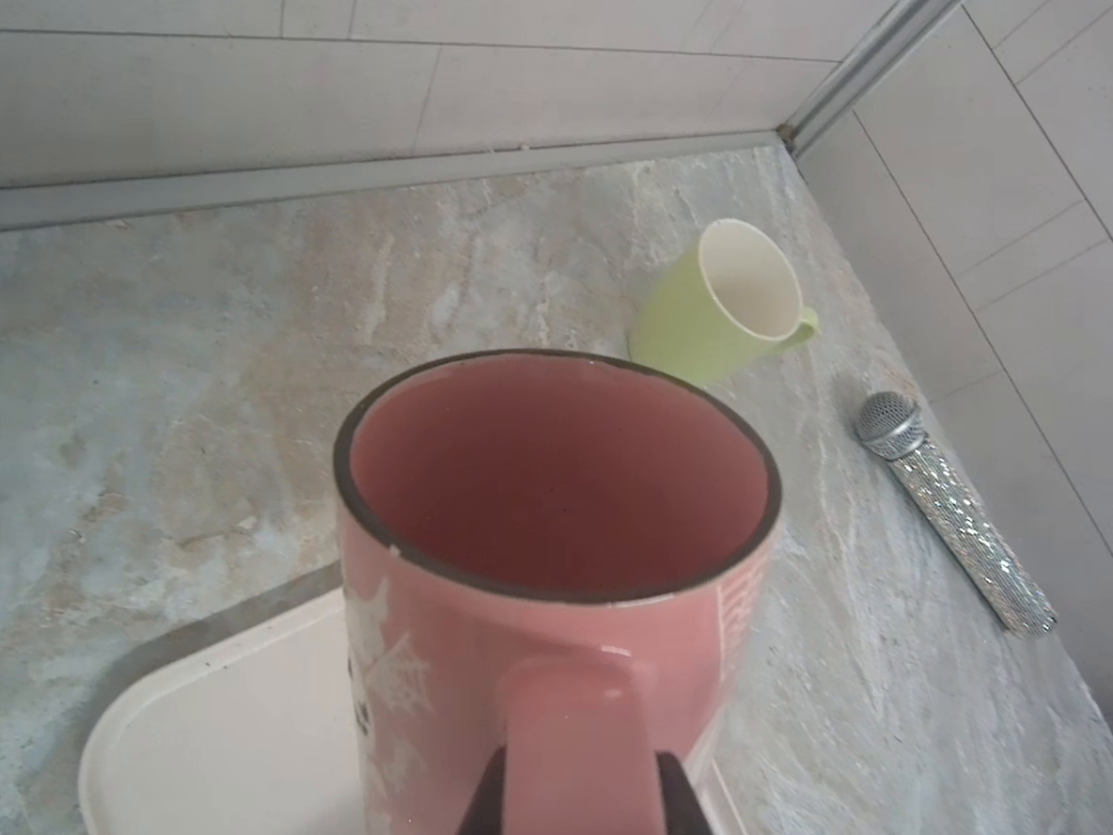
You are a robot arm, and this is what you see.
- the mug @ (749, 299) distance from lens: 42.4 cm
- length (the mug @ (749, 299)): 11.9 cm
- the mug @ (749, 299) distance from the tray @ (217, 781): 37.8 cm
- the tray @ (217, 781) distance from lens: 26.5 cm
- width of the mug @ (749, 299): 7.7 cm
